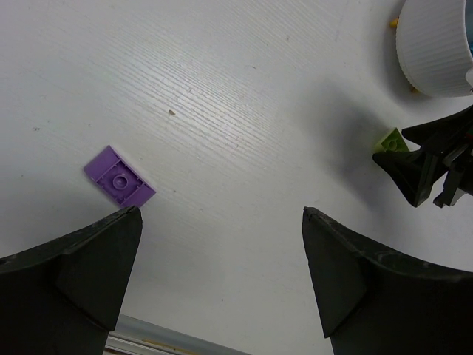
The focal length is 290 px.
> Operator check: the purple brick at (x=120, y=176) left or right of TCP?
left
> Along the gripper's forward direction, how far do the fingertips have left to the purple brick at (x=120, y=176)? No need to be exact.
0.09 m
